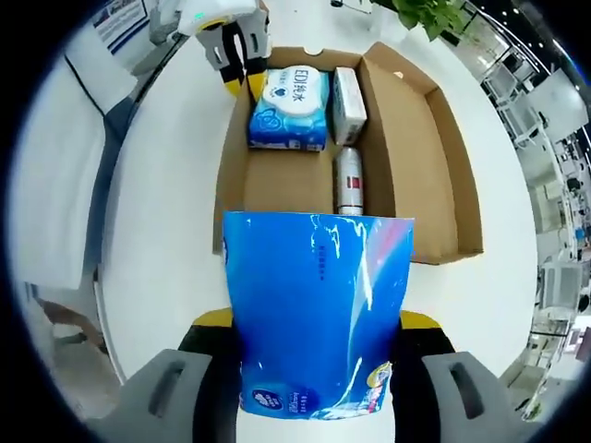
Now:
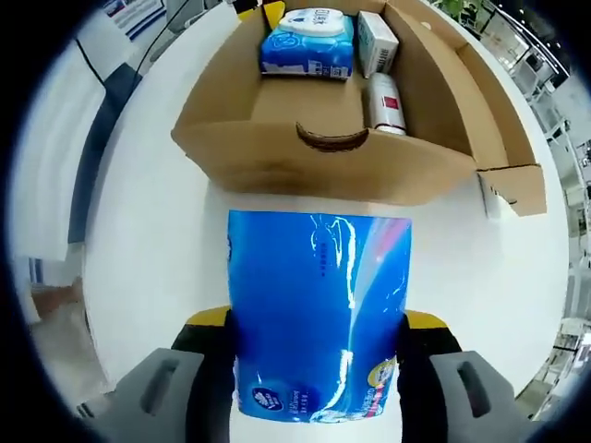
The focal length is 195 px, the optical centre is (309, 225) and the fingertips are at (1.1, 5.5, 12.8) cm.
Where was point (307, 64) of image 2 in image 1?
[288, 142]
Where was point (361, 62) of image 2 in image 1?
[334, 127]
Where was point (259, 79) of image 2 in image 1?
[248, 152]
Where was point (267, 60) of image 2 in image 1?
[254, 139]
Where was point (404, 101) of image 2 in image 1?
[365, 176]
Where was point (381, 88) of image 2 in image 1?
[348, 166]
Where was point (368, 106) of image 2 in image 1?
[337, 180]
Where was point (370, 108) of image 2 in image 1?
[338, 184]
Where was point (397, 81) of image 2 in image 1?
[362, 156]
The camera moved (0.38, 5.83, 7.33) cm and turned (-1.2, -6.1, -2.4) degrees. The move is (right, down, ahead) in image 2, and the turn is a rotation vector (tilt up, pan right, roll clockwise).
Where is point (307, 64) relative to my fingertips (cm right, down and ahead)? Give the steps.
Match in image 1: (288, 142)
Lens distortion: too large to triangulate
Estimated depth ≈ 15.0 cm
Right of the camera ≈ -0.3 cm
Down from the camera ≈ -16.6 cm
From the fingertips = (right, down, depth) - fingertips = (-0.3, -16.6, 15.0) - (1.1, 5.5, 12.8) = (-1.4, -22.1, 2.2) cm
Is that point where the fingertips would close? no
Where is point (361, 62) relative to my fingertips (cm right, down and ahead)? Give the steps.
Match in image 1: (334, 127)
Lens distortion: too large to triangulate
Estimated depth ≈ 17.3 cm
Right of the camera ≈ 6.4 cm
Down from the camera ≈ -20.3 cm
From the fingertips = (right, down, depth) - fingertips = (6.4, -20.3, 17.3) - (1.1, 5.5, 12.8) = (5.3, -25.8, 4.5) cm
Is that point where the fingertips would close? no
